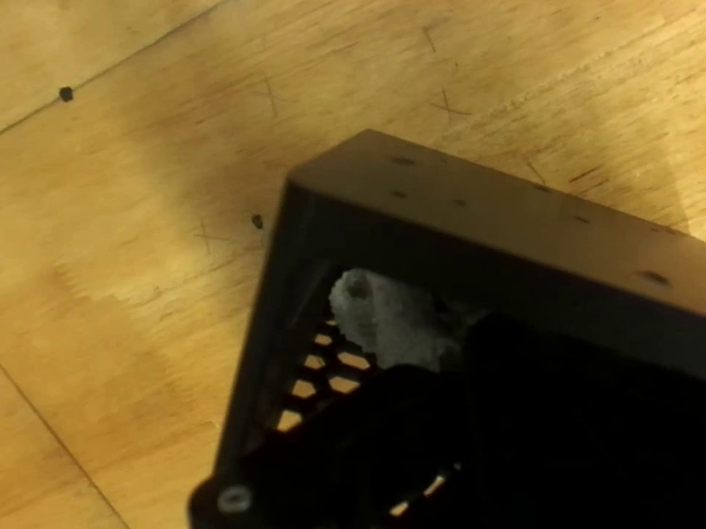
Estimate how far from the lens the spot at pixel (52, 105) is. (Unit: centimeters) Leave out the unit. 22.3
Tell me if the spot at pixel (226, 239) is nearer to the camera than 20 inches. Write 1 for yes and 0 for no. 1
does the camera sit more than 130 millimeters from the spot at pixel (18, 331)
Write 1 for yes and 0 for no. 1
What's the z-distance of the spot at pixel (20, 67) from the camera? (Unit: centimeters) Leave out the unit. 22.1
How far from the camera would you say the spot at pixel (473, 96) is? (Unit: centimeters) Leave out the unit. 20.1
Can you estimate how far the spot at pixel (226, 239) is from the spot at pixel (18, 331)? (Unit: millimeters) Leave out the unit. 108
